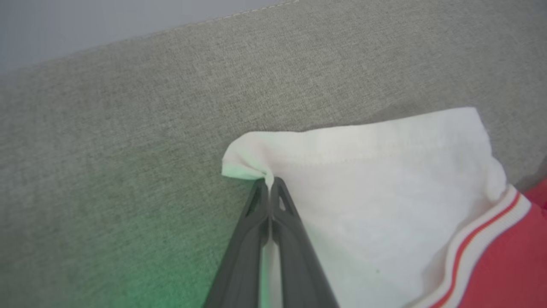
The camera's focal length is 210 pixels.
How far back from the lens is the spot at pixel (115, 176)? I need it in m. -> 0.094 meters
Who's closer to the camera, the spot at pixel (487, 98) or the spot at pixel (194, 221)? -> the spot at pixel (194, 221)
Report the depth value at the spot at pixel (309, 64). I need it in m. -> 0.130 meters
Between the spot at pixel (194, 221) and the spot at pixel (309, 64), what's the distance? I need it in m. -> 0.108 meters
What is the distance between the camera and the spot at pixel (94, 83)? I need it in m. -> 0.110 meters
Estimate how far from the lens the spot at pixel (468, 200) is. I need it in m. -> 0.112 meters
what is distance of the spot at pixel (192, 99) to the camera
I need it in m. -> 0.113 meters
Now find how far the spot at pixel (468, 200) is from the spot at pixel (115, 176). I need it in m. -> 0.182 meters
